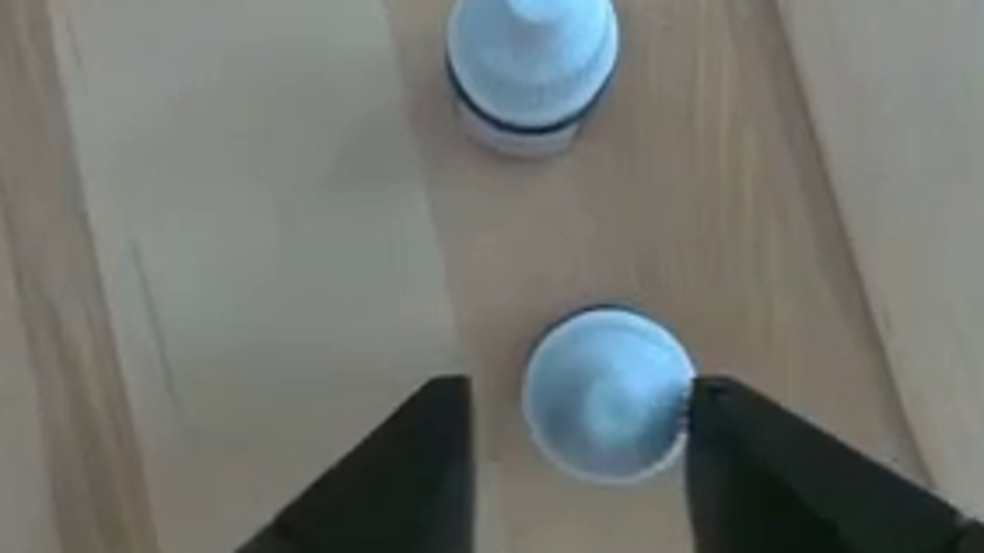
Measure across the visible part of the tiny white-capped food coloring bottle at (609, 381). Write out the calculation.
Actual size ≈ 1.9 cm
Opposite edges: (609, 309), (609, 481)
Apparent size = 481 − 309 = 172 px
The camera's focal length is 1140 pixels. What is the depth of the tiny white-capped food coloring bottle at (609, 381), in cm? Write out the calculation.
Distance = focal length × actual size / apparent size = 1140 × 1.9 / 172 = 12.6 cm
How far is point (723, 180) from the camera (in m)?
0.15
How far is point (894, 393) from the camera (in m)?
0.15
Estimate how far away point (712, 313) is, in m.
0.15
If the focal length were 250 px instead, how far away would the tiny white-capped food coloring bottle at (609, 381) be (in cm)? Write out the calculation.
Distance = focal length × actual size / apparent size = 250 × 1.9 / 172 = 2.8 cm
